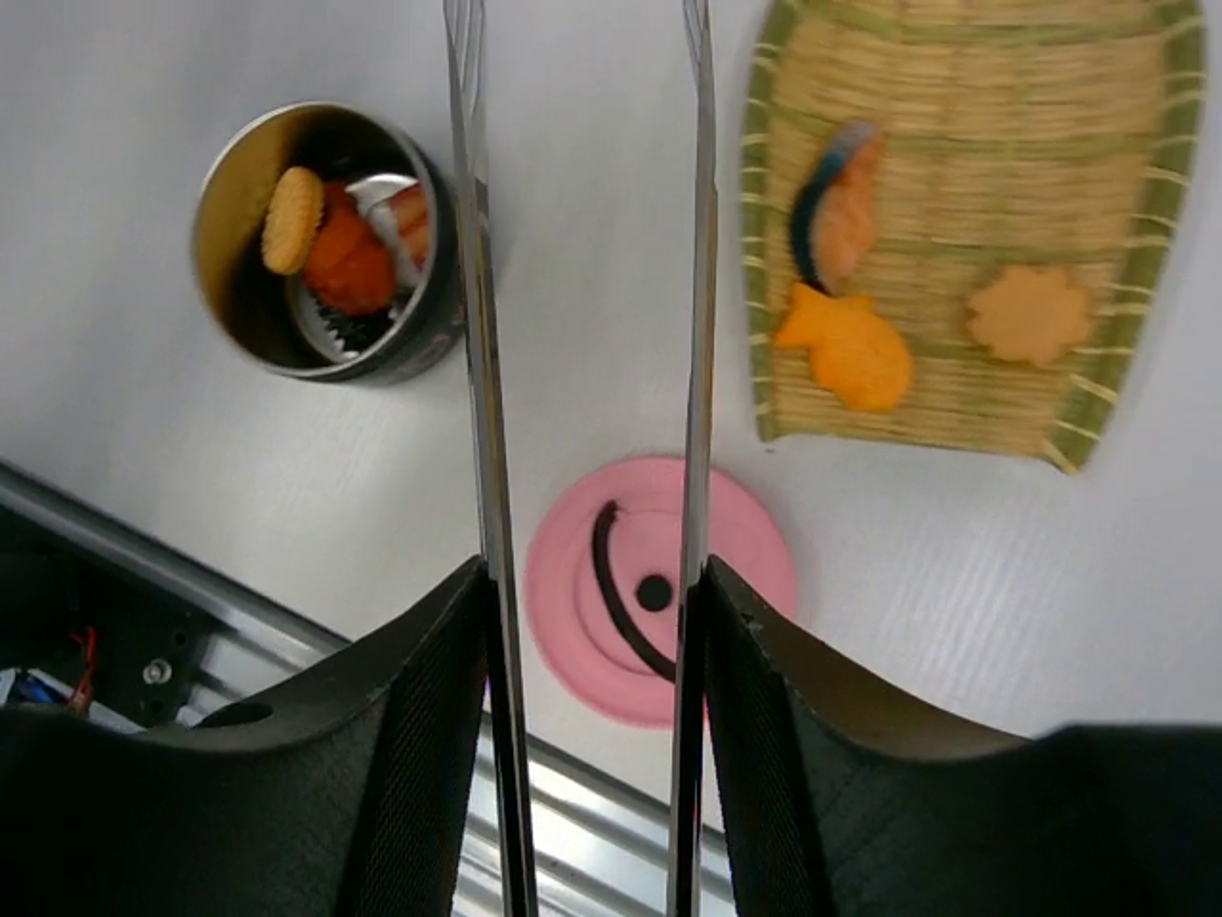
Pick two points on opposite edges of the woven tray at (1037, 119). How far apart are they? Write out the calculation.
Real size: about 15.9 cm
Opposite edges: (743, 235), (1171, 235)
Size in pixels = 1171 - 743 = 428 px
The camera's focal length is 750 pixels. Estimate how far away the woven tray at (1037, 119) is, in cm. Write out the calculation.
Depth = focal length * real size / size in pixels = 750 * 15.9 / 428 = 27.9 cm
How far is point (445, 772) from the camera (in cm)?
9.6
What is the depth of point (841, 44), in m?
0.317
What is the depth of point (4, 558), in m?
0.381
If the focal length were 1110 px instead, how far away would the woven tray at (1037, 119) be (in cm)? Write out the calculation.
Depth = focal length * real size / size in pixels = 1110 * 15.9 / 428 = 41.2 cm
